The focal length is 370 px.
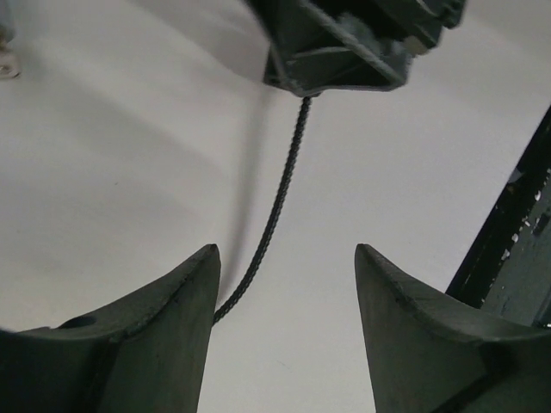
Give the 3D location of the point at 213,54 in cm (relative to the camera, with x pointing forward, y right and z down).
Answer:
(22.2, -3.6, -9.1)

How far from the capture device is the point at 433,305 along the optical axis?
0.09m

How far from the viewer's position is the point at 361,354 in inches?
8.79

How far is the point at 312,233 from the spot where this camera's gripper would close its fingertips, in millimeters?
76

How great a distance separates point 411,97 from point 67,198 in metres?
0.21

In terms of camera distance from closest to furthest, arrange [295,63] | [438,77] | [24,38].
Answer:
[295,63] → [24,38] → [438,77]

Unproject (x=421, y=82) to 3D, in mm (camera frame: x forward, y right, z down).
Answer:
(235, 95, -81)

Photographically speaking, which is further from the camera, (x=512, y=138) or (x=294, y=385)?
(x=512, y=138)

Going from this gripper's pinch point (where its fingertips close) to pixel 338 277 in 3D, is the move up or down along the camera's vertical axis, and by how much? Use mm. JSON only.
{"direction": "down", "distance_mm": 25}

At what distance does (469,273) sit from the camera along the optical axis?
0.23 meters

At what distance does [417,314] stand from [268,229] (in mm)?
144

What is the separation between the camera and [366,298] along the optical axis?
126mm

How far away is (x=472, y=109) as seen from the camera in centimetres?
23.8

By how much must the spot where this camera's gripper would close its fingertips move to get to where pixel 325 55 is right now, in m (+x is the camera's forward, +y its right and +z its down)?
(0.004, 0.016, -0.081)

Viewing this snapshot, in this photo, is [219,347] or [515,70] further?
[515,70]

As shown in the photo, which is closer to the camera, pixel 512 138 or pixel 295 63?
pixel 295 63

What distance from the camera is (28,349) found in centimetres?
4.4

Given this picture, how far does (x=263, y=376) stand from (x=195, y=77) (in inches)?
7.08

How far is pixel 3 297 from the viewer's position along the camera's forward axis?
0.669 ft

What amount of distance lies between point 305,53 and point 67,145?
0.14m

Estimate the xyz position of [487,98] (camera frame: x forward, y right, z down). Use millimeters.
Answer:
(240, 142, -72)

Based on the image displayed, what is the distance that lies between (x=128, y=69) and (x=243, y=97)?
0.07 meters

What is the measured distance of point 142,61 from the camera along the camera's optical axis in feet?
0.71

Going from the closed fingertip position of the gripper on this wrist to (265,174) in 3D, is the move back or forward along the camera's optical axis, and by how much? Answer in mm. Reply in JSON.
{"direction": "forward", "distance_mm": 73}

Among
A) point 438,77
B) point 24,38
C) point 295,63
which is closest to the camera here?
point 295,63

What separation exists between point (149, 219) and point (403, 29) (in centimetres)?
16.2

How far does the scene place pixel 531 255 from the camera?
0.23m
